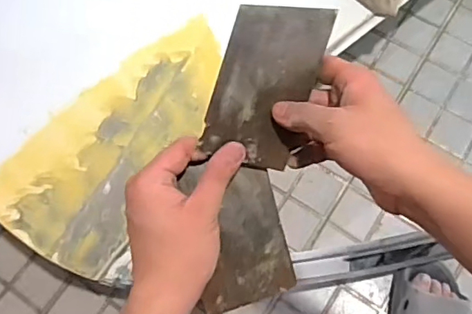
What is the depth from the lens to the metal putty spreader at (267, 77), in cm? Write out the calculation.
Opposite edges: (297, 6), (247, 166)
Physical span parallel to the image plane ≈ 13.1 cm
Span in the image = √((297 - 247)² + (166 - 6)²) = 168 px
Focal length ≈ 530 px
Depth = focal length · physical span / span in the image = 530 · 13.1 / 168 = 41.3 cm
